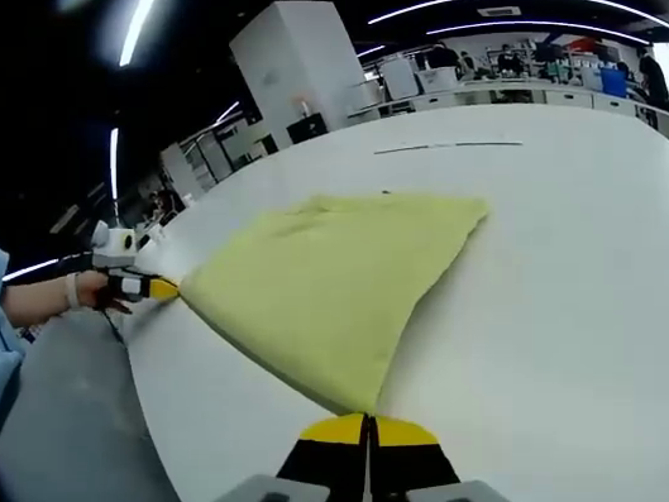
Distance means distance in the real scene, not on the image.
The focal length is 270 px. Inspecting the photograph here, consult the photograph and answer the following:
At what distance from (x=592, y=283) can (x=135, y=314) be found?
0.606m

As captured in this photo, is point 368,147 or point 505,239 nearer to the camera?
point 505,239

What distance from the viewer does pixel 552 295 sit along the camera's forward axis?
11.4 cm

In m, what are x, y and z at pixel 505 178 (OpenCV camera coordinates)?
(0.184, -0.087, 0.245)

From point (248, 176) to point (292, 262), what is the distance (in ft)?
3.313

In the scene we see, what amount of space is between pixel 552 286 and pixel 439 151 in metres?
0.340

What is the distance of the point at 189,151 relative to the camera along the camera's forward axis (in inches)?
202.66

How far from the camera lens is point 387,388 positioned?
0.380 ft

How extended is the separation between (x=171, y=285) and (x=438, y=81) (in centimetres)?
242.5

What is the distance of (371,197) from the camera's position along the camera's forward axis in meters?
0.311

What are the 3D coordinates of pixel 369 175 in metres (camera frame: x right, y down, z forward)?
(0.054, -0.121, 0.409)

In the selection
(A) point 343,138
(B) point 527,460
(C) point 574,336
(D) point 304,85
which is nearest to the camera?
(B) point 527,460

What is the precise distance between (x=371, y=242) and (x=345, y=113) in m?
2.970

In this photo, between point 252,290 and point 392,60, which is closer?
point 252,290

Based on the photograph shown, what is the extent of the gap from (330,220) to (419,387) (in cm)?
21.2

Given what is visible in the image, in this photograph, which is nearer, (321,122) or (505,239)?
(505,239)

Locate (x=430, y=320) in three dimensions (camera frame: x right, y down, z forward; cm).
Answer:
(5.4, 3.9, 14.0)

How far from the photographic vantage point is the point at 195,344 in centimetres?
22.1

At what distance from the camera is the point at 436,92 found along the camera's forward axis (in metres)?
1.874

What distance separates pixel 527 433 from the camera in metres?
0.067

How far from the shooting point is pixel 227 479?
0.099 meters

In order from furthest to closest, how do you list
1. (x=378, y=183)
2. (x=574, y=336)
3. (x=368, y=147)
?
(x=368, y=147) → (x=378, y=183) → (x=574, y=336)

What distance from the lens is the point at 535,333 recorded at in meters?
0.102
